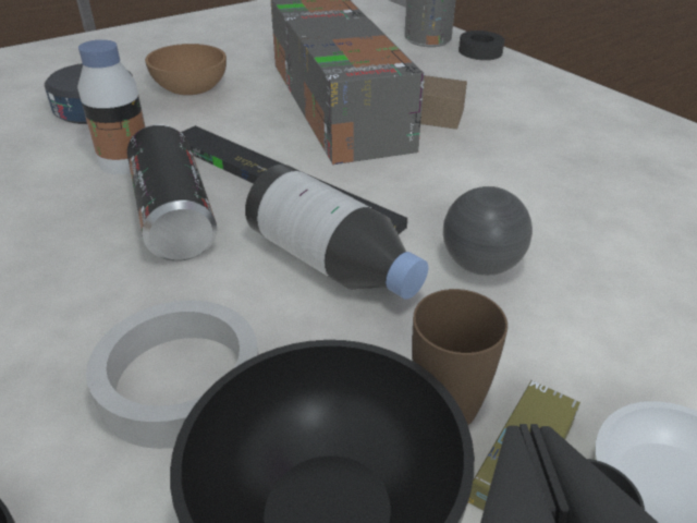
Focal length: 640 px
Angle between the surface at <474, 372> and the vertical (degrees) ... 2°
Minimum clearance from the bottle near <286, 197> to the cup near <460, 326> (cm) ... 5.5 cm
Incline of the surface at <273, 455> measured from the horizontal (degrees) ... 35°
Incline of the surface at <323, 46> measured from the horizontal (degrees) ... 0°
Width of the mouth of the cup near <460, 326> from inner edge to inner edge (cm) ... 4.9 cm
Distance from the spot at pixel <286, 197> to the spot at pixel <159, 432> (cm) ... 18.8 cm
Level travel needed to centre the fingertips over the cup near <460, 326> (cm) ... 15.2 cm
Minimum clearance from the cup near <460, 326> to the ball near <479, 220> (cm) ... 8.6 cm
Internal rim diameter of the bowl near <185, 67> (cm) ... 8.1 cm
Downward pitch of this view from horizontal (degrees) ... 38°
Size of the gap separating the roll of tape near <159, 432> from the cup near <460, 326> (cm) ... 9.4 cm
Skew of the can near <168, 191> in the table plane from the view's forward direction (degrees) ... 19°
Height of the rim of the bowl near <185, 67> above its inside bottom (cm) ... 3.0 cm
